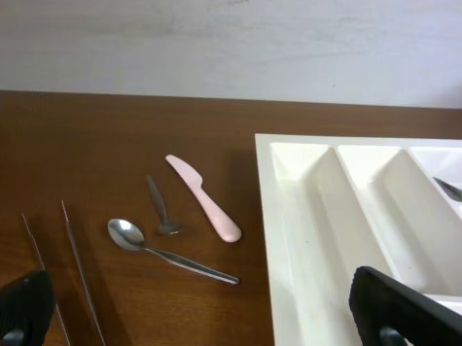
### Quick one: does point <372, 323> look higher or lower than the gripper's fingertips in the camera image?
lower

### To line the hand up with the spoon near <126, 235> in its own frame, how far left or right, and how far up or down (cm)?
left by 8.0 cm, down by 13.0 cm

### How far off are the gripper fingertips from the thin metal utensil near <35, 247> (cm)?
approx. 28.3 cm

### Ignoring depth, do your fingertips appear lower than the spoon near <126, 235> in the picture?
yes

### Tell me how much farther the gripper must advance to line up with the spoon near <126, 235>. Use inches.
approx. 7.7 in

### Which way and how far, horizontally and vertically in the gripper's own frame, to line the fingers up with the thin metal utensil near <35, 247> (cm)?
left by 17.1 cm, down by 13.5 cm

